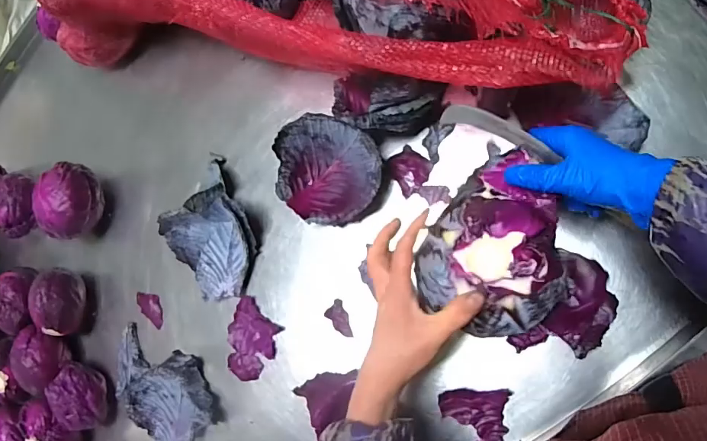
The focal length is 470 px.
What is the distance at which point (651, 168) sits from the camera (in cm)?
29.3

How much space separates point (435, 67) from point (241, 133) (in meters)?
0.270

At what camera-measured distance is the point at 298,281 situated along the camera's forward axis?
1.682ft

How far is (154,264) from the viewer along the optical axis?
1.912ft

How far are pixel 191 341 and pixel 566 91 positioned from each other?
1.707 ft

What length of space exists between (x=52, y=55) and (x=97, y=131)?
26.7cm

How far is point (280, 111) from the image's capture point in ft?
1.801

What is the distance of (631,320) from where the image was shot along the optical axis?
0.401 meters

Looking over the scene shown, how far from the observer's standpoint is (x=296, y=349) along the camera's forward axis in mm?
502

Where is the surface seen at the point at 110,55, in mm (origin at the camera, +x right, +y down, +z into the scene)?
(-367, -258, 616)

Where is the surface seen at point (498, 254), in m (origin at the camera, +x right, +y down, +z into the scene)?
(0.111, 0.025, 0.349)

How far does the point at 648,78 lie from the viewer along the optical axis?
0.425 m

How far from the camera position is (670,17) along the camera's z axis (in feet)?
1.378

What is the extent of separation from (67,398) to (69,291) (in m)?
0.150

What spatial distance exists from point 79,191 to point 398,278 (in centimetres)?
44.6

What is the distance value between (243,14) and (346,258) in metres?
0.273

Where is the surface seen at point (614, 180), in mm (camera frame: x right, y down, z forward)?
(190, -33, 307)

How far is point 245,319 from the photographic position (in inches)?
20.42
